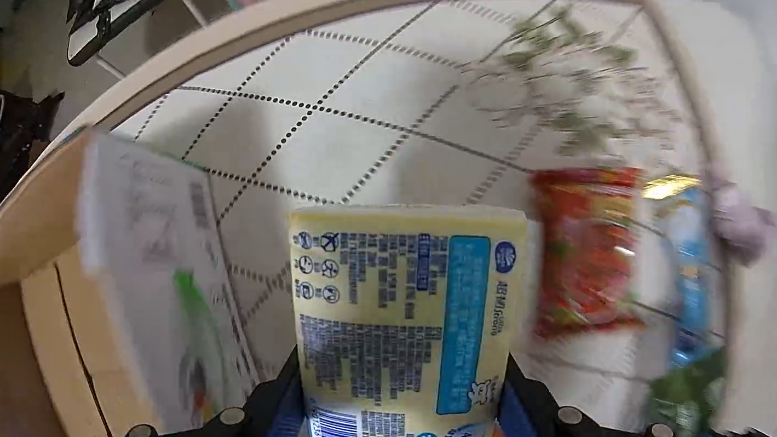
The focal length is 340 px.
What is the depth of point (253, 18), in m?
0.179
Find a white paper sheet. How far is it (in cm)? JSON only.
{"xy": [144, 239], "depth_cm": 11.6}
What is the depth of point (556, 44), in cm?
18.1
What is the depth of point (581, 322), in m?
0.173
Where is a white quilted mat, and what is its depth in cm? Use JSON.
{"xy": [341, 146], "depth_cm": 18.6}
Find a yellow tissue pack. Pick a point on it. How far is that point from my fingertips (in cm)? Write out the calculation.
Where the fingertips would meet: at (398, 348), depth ≈ 13.1 cm
Yellow tissue pack: at (396, 343), depth ≈ 8.9 cm
Ahead = object depth - fingertip depth = 8.9 - 13.1 = -4.2 cm
Right of the fingertips ≈ 0.0 cm
Down from the fingertips ≈ -1.2 cm
Total distance = √(ahead² + right² + down²) = √((-4.2)² + 0.0² + (-1.2)²) = 4.4 cm
